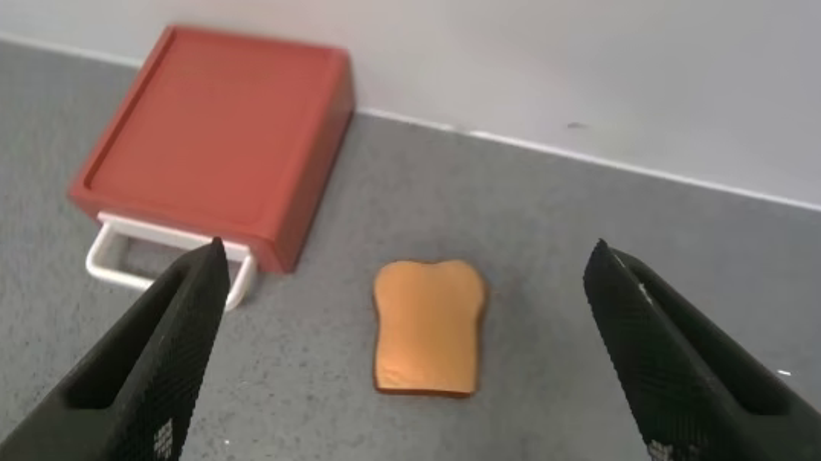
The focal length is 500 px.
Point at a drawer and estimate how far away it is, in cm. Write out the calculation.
Location: (220, 138)
Edge pixels: (111, 123), (320, 201)
Size in pixels = √((320 - 111)² + (201 - 123)²) = 223 px
Physical size ≈ 20.4 cm
Depth = focal length · physical size / size in pixels = 500 · 20.4 / 223 = 45.7 cm
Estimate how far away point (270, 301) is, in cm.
45.7
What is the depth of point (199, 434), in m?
0.413
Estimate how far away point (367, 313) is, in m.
0.445
